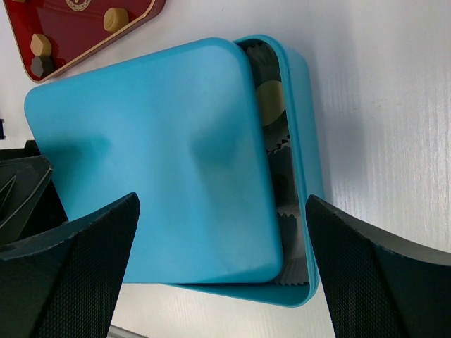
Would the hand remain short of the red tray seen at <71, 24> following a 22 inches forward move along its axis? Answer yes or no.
no
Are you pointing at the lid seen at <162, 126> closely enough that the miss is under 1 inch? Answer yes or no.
no
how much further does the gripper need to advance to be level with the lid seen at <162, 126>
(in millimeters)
~48 millimeters
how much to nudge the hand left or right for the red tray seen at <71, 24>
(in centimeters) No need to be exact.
left 18 centimeters
